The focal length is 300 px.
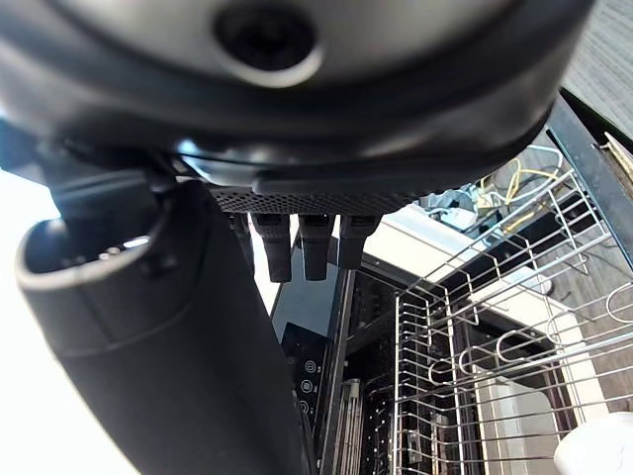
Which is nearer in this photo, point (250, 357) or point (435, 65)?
point (435, 65)

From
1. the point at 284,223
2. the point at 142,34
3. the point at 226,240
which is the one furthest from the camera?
the point at 284,223

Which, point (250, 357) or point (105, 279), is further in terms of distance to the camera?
point (250, 357)

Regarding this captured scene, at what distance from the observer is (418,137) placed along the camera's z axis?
5.6cm

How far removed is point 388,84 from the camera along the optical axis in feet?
0.159

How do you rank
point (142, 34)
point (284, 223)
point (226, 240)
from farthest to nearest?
1. point (284, 223)
2. point (226, 240)
3. point (142, 34)

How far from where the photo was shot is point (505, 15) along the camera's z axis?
40 millimetres

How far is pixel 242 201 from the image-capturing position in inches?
3.50

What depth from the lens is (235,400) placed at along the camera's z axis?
2.56 inches

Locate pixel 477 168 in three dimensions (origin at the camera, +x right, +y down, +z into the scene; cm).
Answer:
(3.4, -1.7, 6.3)

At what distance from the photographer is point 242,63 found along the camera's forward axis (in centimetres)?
4.4

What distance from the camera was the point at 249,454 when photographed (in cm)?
7.1

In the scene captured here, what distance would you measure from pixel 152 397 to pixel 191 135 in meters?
0.047

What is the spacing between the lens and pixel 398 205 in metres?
0.090

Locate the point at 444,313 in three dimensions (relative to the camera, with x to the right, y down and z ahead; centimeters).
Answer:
(22.6, 11.4, 52.5)

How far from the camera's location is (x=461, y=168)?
0.063m

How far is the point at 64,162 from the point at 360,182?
0.179ft

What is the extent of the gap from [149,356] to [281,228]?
0.099 metres

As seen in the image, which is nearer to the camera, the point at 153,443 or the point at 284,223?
the point at 153,443

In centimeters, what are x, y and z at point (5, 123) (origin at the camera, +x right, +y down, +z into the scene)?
(-5.0, -2.0, 4.7)

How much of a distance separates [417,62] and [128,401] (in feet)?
0.244
